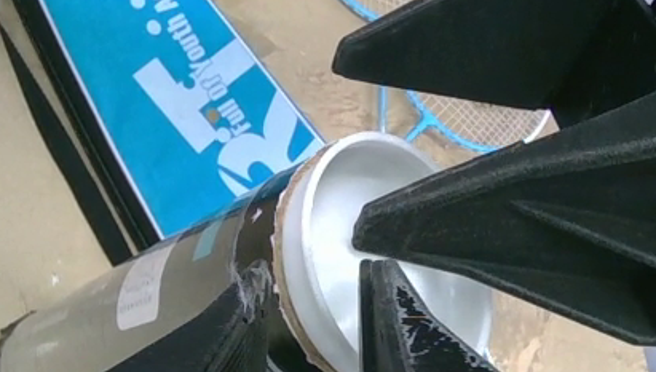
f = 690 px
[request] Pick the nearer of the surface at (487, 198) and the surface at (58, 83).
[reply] surface at (487, 198)
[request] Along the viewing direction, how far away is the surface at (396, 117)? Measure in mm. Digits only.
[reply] 728
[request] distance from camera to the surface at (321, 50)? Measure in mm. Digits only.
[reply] 696
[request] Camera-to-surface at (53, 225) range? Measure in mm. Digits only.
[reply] 511
